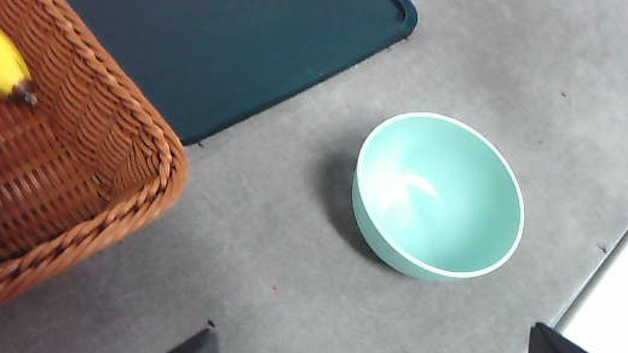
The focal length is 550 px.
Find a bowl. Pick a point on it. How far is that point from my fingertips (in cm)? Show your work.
Where the fingertips would meet: pixel (380, 341), depth ~ 12.3 cm
Bowl: pixel (437, 197), depth ~ 41.8 cm
Forward = object depth - fingertip depth = 41.8 - 12.3 = 29.5 cm
Right of the fingertips ~ 4.6 cm
Down from the fingertips ~ -3.9 cm
Straight-line distance = sqrt(forward**2 + right**2 + down**2) = sqrt(29.5**2 + 4.6**2 + (-3.9)**2) = 30.1 cm
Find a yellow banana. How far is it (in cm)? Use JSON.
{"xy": [5, 75], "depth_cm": 29.3}
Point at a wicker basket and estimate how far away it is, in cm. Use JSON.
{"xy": [91, 163], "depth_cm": 32.2}
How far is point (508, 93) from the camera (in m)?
0.508
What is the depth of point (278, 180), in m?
0.379
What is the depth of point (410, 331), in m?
0.366
